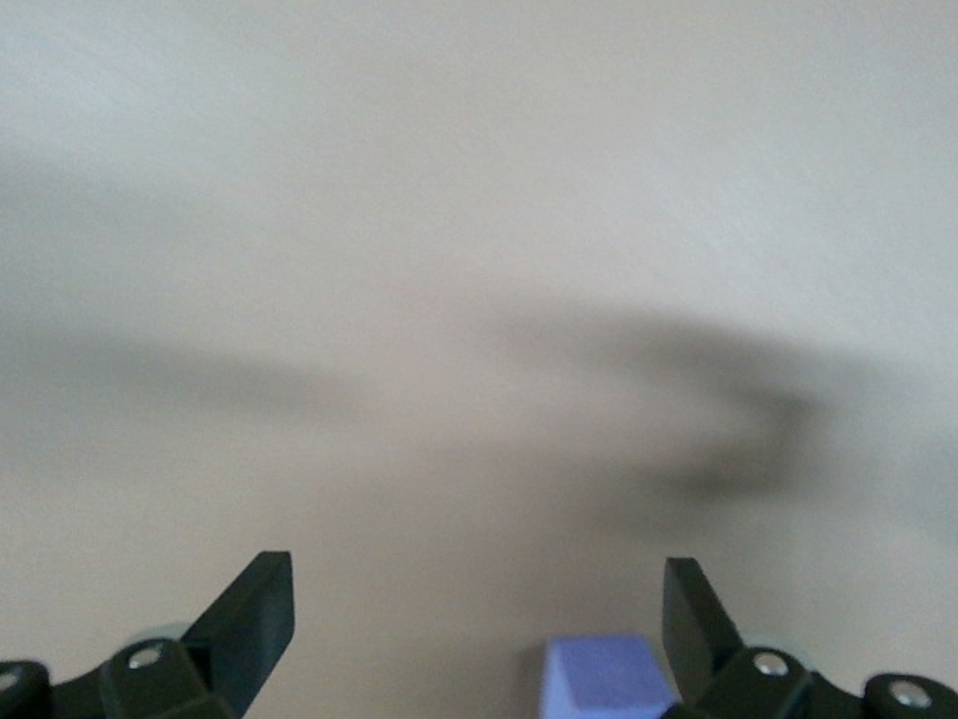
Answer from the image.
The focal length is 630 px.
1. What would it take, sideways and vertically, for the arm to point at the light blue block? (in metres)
right by 0.057; down by 0.135
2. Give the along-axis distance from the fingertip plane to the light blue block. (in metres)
0.165
